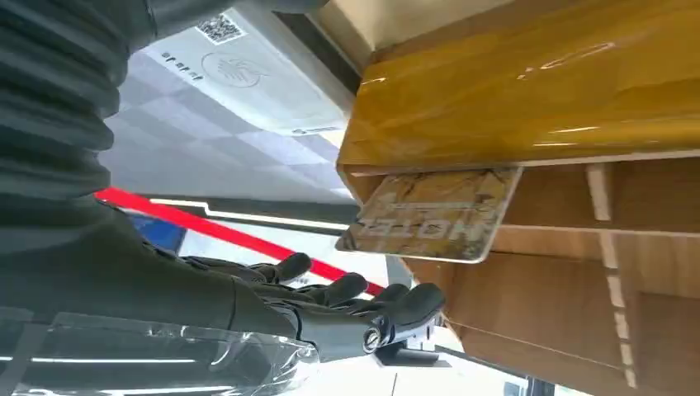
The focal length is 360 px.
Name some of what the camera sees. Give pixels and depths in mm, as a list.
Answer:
- gold-patterned card (430,216): 114 mm

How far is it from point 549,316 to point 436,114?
139 mm

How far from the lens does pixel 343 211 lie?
11.292 ft

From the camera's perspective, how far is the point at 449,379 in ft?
10.71

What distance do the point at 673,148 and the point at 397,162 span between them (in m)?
0.08

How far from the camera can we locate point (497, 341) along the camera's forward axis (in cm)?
23.3

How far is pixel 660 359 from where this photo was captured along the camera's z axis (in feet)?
0.59

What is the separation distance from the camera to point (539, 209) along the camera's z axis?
0.13 m

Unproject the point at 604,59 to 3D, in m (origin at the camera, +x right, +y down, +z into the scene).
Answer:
(0.073, -0.041, 0.102)

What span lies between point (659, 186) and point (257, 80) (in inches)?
6.68

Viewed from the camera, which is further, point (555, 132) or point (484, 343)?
point (484, 343)

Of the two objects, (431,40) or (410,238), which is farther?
(431,40)

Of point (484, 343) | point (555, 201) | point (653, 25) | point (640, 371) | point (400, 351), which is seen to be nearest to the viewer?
point (653, 25)

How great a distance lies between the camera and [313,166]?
2.71 metres

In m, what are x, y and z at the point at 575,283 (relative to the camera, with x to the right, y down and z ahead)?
(0.125, 0.046, 0.197)

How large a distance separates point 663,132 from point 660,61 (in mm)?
20

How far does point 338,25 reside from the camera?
0.17 m

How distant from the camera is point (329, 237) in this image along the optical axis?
3448mm
